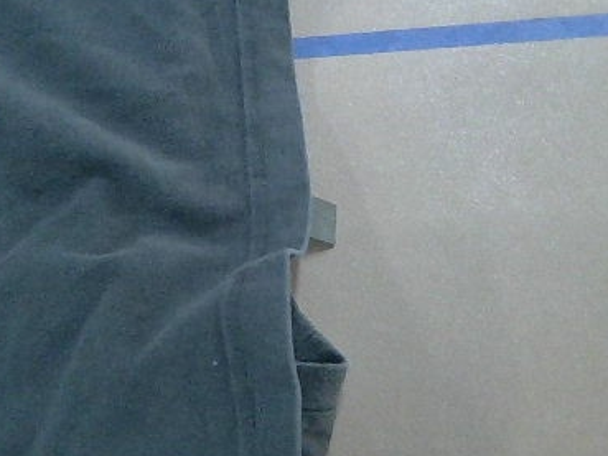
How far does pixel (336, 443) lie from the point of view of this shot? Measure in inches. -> about 10.0 inches
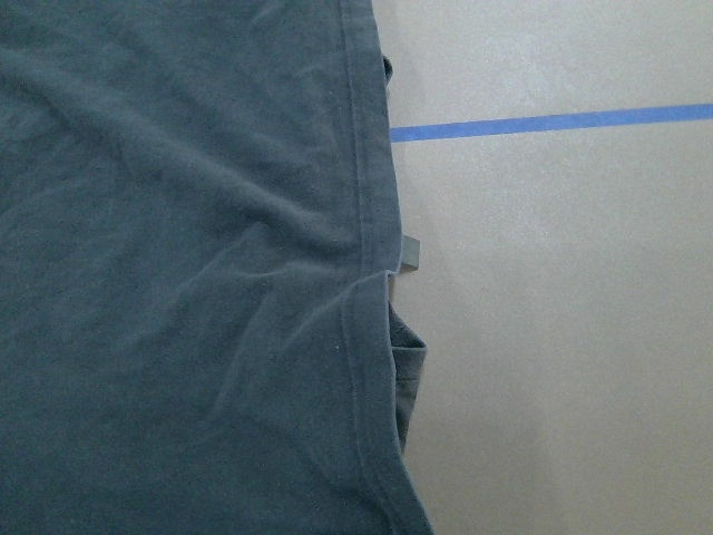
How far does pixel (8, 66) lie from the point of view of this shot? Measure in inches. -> about 14.1 inches
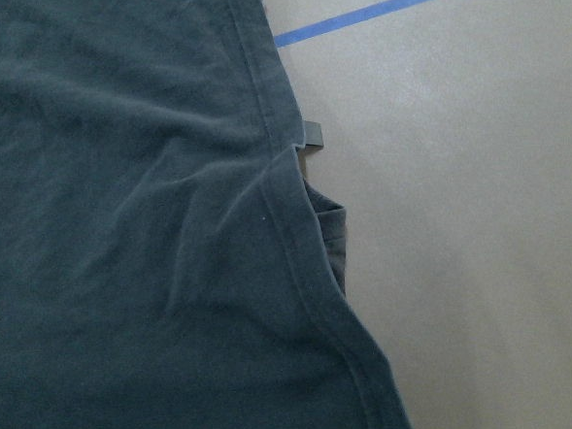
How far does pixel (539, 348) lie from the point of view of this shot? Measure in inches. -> about 8.3 inches
